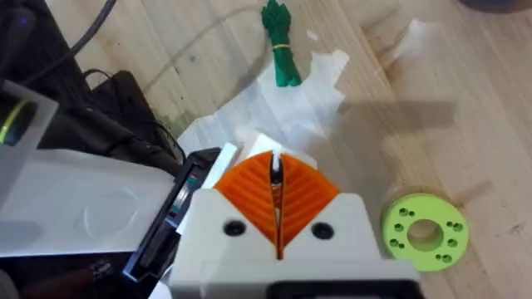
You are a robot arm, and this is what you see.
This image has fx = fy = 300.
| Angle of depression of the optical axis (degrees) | 75 |
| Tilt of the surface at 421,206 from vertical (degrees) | 89 |
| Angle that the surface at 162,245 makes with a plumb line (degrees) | 41 |
